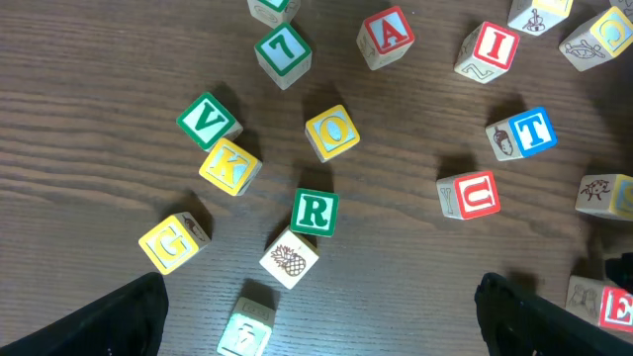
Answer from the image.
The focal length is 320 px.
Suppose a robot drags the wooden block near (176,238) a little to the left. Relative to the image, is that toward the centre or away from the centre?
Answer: away from the centre
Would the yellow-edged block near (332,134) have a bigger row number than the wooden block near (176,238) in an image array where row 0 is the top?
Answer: no
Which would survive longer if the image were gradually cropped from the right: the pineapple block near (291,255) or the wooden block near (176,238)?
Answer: the wooden block
